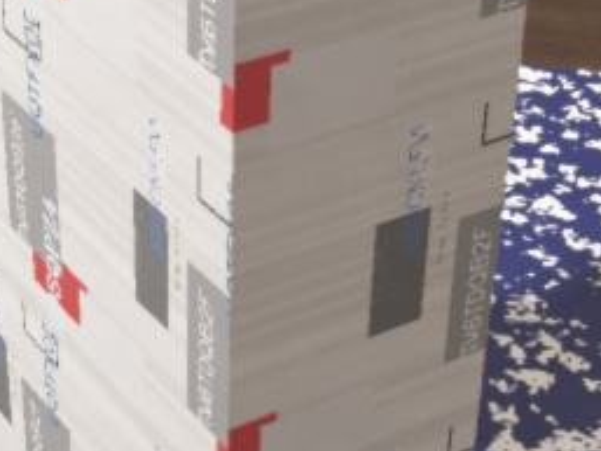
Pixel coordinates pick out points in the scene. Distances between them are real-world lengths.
The vector from point (x=249, y=258) to point (x=436, y=17) has a length of 1.7 inches.
From the viewpoint of this photo, point (x=263, y=15) is 9.4 inches away.
The estimated depth of point (x=220, y=403) from the camera is 10.8 inches.
Measured from the camera, point (x=436, y=17) is 10.1 inches away.
The camera is separated from point (x=253, y=375) by 10.7 inches.
Point (x=249, y=258) appears at a camera distance of 10.2 inches.
